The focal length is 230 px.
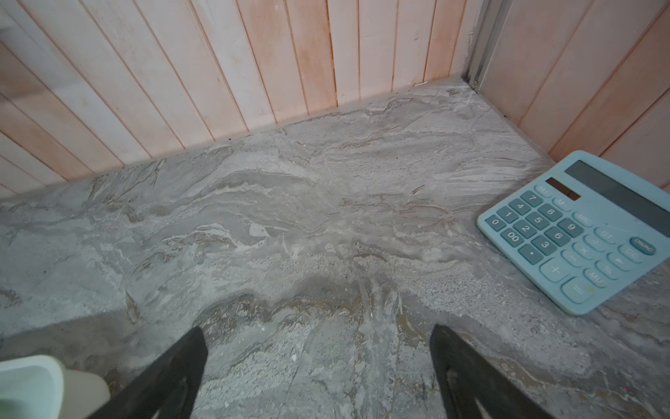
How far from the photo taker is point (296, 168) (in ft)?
1.34

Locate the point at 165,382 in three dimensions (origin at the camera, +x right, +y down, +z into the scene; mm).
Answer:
(-47, 50, 71)

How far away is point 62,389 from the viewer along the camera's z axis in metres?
0.20

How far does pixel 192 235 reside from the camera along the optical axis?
1.192 ft

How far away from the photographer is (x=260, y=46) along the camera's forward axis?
0.39m

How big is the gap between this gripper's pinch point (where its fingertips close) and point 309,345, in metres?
0.18

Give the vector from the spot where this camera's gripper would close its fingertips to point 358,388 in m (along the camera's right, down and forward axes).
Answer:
(0.035, 0.114, 0.131)

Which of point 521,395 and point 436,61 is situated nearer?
point 521,395

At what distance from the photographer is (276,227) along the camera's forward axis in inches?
13.66

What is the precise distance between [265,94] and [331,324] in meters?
0.39

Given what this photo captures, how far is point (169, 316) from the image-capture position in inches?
11.76

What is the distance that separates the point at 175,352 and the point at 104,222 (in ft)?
1.56

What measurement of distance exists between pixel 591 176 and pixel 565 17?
199 millimetres

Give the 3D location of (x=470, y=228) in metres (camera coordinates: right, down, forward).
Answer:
(0.188, 0.026, 0.294)

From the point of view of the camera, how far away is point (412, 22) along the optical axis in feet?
1.28

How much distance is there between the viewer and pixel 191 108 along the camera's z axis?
44.1 cm

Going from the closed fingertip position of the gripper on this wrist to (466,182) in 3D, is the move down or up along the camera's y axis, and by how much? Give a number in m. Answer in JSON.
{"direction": "up", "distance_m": 0.083}

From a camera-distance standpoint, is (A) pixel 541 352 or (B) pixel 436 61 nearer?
(A) pixel 541 352

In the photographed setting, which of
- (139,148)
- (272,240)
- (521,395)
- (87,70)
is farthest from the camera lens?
(139,148)

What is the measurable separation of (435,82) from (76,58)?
24.21 inches

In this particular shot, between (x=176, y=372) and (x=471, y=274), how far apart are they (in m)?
0.29

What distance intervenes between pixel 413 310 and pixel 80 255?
1.675 feet

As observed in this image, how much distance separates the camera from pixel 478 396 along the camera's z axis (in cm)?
7.0

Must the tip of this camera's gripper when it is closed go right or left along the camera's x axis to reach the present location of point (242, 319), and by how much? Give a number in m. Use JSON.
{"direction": "left", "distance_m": 0.096}

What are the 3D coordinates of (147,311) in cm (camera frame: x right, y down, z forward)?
(-22.9, 12.8, 30.8)

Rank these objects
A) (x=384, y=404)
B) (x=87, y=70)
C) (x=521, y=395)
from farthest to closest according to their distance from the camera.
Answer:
(x=87, y=70), (x=384, y=404), (x=521, y=395)

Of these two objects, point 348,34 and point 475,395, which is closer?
point 475,395
